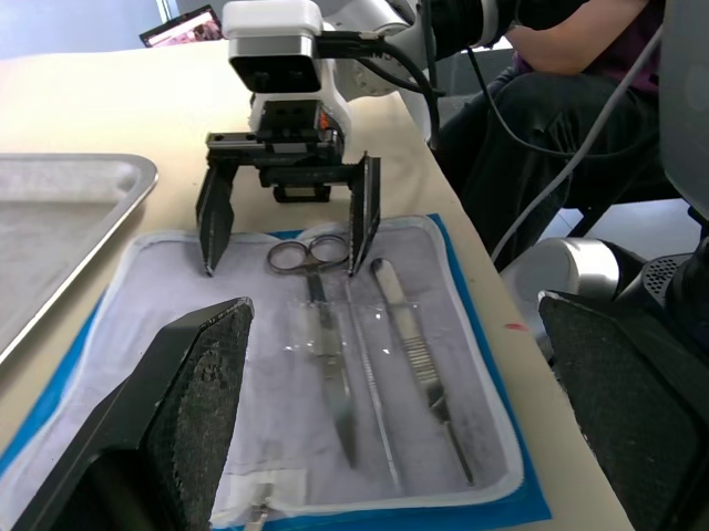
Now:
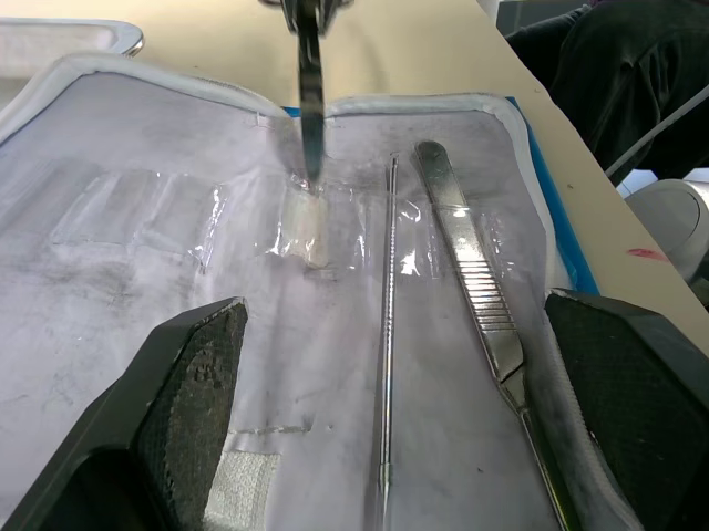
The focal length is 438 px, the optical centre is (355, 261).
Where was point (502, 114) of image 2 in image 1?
[429, 228]
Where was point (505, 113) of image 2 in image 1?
[431, 227]
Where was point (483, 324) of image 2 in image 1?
[420, 377]
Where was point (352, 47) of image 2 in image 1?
hidden
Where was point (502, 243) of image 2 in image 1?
[429, 325]
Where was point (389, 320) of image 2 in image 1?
[364, 381]
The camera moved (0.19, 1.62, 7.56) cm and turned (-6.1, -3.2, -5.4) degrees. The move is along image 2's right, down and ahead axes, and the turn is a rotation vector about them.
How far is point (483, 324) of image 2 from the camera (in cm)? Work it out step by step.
Match in image 1: (420, 377)
Lens distortion: small
Without the rotation = (420, 377) rotated by (6.1, 3.2, 5.4) degrees = (435, 336)
Shift in x = 435 - 483 = -48 px
Pixels from centre = 435 - 355 = 80 px
Depth = (focal length * move right - pixels from centre * move ahead) / shift = (438 * 0.19 - 80 * 7.56) / (-48) = (83.22 - 604.8) / (-48) = -521.58 / (-48) = 10.9 cm
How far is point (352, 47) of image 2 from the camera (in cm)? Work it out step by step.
Match in image 1: hidden, so can't triangulate
Estimated depth ~ 22.4 cm
